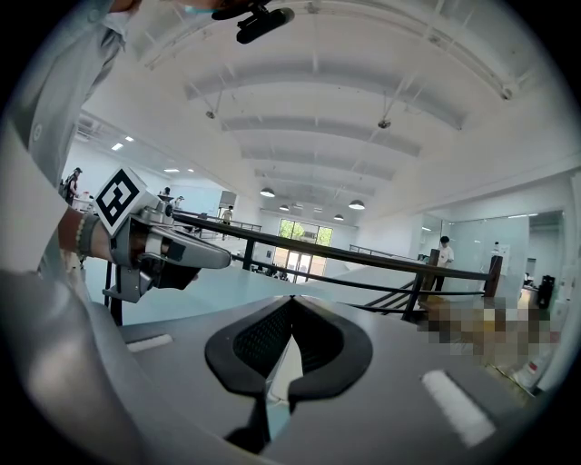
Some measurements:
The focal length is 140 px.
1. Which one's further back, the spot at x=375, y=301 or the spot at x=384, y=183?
The spot at x=384, y=183
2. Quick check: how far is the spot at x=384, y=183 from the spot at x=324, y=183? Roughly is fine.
2.3m
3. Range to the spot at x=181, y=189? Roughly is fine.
5.6m
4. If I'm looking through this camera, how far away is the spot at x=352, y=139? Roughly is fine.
3.0m
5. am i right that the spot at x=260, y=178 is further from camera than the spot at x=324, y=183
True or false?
True
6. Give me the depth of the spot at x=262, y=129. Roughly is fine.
3.2m
